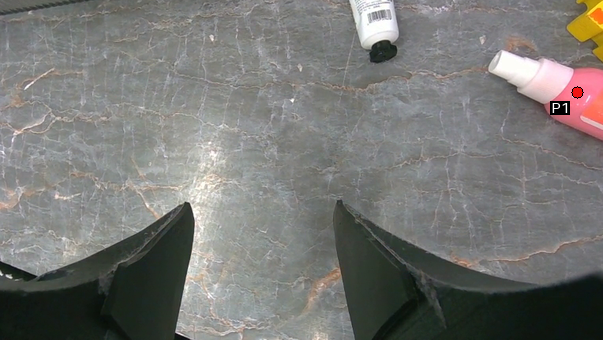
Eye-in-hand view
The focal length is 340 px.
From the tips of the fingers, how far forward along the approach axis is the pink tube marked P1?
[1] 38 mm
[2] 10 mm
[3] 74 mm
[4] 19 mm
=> [3] 74 mm
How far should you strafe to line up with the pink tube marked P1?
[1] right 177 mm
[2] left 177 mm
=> [1] right 177 mm
